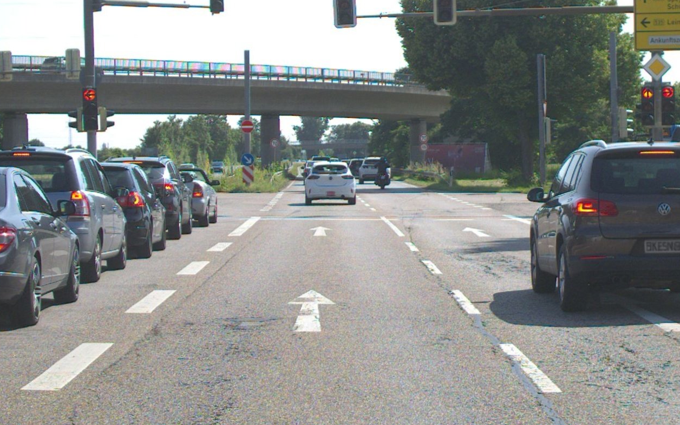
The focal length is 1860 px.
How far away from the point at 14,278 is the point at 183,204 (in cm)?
1825

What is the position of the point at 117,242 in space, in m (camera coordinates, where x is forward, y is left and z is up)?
(22.93, 2.74, -0.37)

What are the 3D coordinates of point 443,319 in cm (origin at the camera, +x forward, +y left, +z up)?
(1727, -96, -99)

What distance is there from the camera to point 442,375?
12.9 m

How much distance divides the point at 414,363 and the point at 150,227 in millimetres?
14657

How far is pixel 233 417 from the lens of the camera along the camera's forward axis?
10809mm

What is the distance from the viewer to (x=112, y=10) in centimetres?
4891

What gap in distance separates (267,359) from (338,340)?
55.3 inches

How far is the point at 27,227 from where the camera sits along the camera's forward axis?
16.1 metres

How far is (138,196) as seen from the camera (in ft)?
91.0

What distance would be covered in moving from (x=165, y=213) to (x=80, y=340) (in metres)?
13.2

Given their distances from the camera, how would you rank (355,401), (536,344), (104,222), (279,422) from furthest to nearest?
(104,222) → (536,344) → (355,401) → (279,422)

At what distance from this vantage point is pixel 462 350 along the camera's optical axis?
14550 millimetres

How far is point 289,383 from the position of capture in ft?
40.8

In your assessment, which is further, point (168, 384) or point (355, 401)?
point (168, 384)

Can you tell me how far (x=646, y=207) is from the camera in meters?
17.0

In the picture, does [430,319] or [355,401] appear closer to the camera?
[355,401]

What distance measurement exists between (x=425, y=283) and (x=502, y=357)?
785 cm

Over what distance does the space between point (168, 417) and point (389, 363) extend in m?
3.08

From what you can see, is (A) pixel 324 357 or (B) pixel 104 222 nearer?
(A) pixel 324 357

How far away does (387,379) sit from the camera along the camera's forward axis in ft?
41.3

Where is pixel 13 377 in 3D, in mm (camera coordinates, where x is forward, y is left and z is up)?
(12717, 2229, -1120)

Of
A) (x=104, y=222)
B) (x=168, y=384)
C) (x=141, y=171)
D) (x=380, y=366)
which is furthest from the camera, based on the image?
(x=141, y=171)
